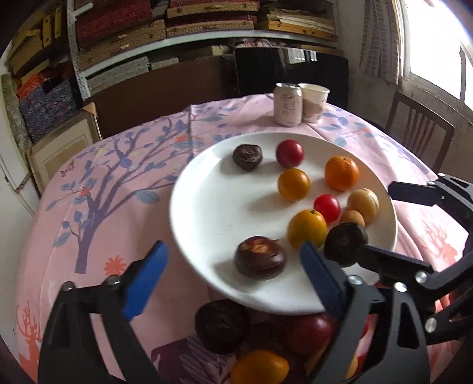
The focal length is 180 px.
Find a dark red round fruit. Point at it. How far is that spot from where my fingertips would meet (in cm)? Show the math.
Where the fingertips would meet: at (233, 242), depth ≈ 13.1 cm
Dark red round fruit: at (289, 152), depth ≈ 22.8 cm
Forward = object depth − fingertip depth = 22.8 − 13.1 = 9.7 cm
Right of the fingertips ≈ 7.4 cm
Down from the fingertips ≈ -9.1 cm
Straight-line distance = √(forward² + right² + down²) = √(9.7² + 7.4² + (-9.1)²) = 15.2 cm
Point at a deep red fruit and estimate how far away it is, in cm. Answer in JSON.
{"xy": [306, 335], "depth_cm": 8.6}
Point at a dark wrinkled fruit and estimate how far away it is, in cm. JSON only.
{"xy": [247, 156], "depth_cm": 24.2}
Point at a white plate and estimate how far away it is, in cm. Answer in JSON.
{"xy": [222, 204], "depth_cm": 21.0}
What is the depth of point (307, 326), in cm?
9.0
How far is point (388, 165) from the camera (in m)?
0.237
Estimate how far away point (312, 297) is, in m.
0.117
